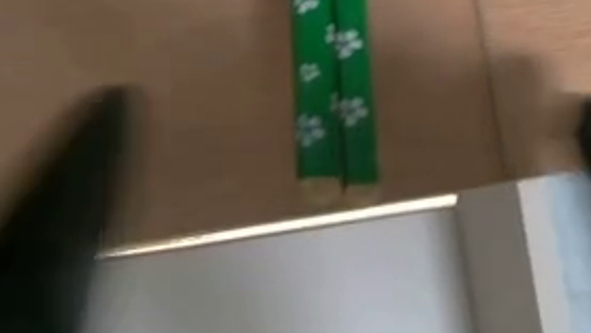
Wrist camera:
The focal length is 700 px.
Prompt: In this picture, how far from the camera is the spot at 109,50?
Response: About 137 mm.

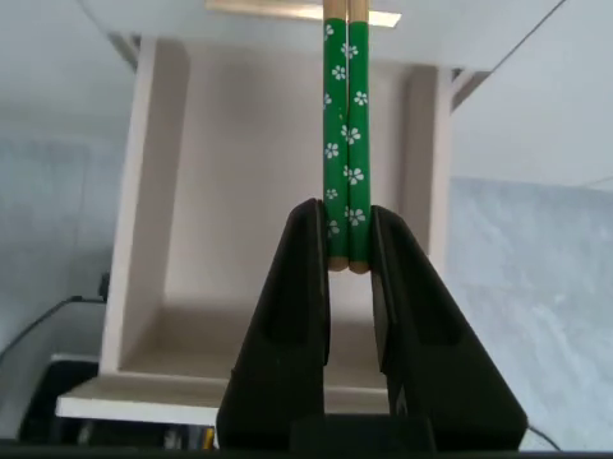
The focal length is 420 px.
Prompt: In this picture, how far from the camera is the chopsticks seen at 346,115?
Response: About 156 mm.

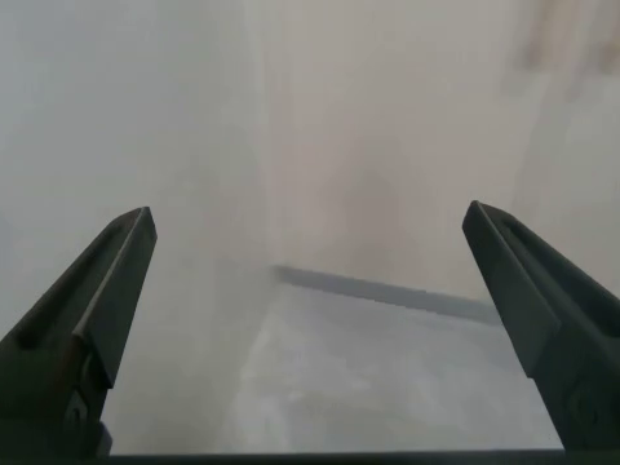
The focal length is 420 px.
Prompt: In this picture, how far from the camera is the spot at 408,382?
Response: About 820 mm.

